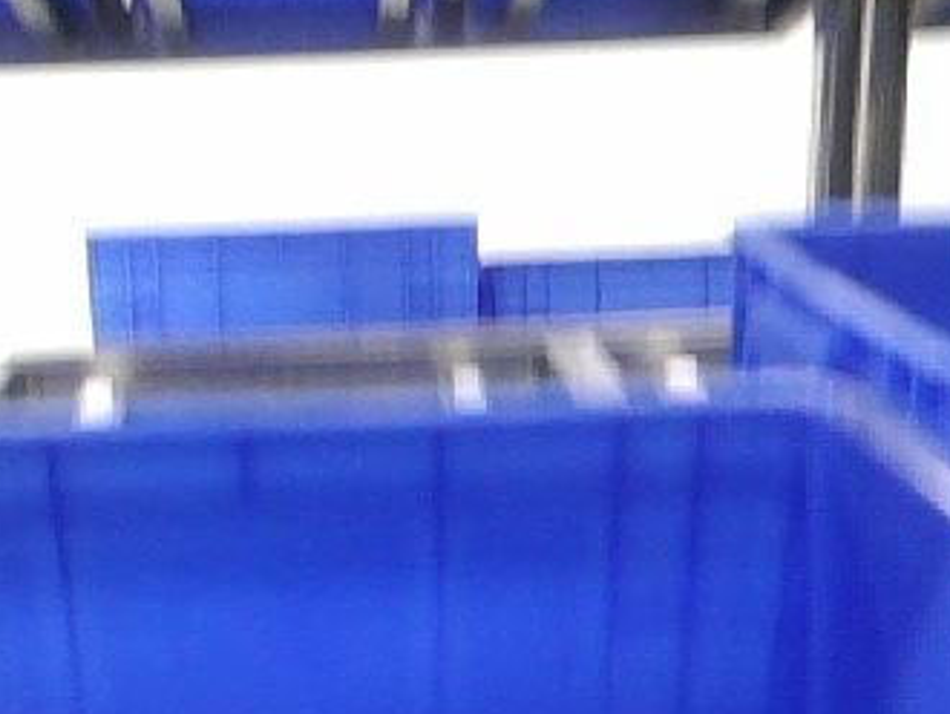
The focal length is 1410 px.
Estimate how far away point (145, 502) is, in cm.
51.3
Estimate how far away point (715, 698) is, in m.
0.544
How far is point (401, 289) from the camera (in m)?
1.568
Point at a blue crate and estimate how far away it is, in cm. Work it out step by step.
Location: (162, 289)
Endpoints: (90, 291), (476, 278)
Size in the image = √((476 − 90)² + (291 − 278)²) = 386 px
True size ≈ 42.7 cm
Depth = focal length × true size ÷ size in the image = 1410 × 42.7 ÷ 386 = 156.0 cm
